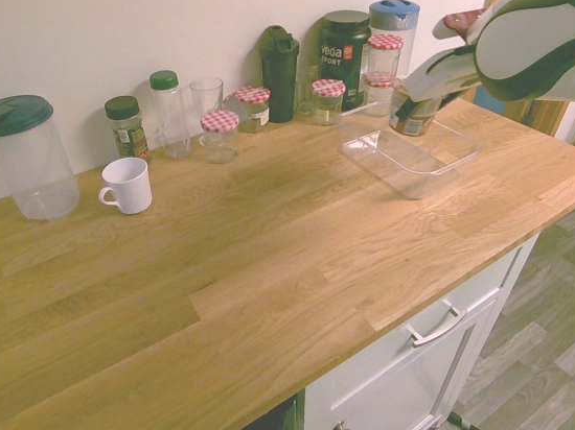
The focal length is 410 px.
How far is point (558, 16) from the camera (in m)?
0.359
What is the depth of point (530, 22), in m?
0.377
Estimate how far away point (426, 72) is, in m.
0.547
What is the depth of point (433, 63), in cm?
52.7
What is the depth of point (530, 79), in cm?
38.5
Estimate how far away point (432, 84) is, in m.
0.544
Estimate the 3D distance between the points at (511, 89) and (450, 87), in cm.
18.0
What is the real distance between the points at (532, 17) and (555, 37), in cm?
3.0
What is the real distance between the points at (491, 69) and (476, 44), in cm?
13.8
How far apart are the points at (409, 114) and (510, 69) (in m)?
0.273
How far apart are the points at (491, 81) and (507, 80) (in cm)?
1.7
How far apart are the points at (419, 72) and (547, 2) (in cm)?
19.1
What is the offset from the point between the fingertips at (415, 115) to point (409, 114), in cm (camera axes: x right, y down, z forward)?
-2.7, 0.5, -4.2
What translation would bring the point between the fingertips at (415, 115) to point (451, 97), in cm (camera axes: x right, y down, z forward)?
4.3, -2.3, -3.9
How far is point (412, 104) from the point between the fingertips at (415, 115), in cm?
6.4
